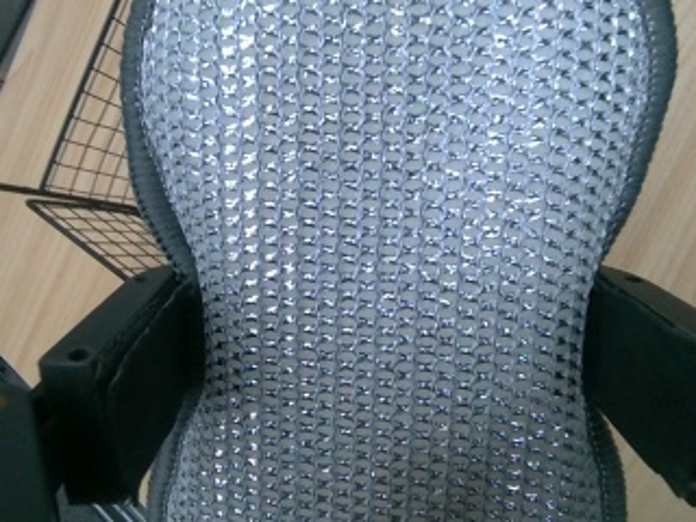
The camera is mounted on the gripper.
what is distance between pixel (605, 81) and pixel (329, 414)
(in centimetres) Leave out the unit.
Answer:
7
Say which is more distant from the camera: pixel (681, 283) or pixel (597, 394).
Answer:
pixel (681, 283)
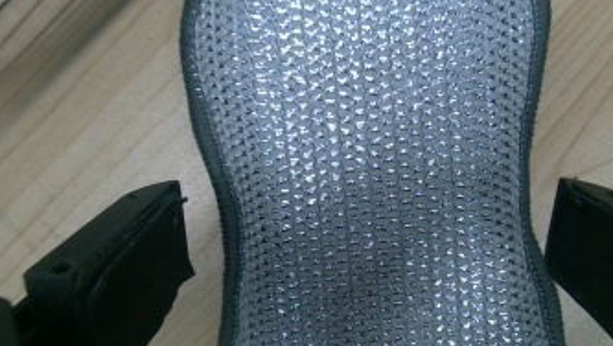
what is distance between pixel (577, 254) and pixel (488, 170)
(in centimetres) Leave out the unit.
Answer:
3
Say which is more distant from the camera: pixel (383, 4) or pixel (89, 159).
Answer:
pixel (89, 159)
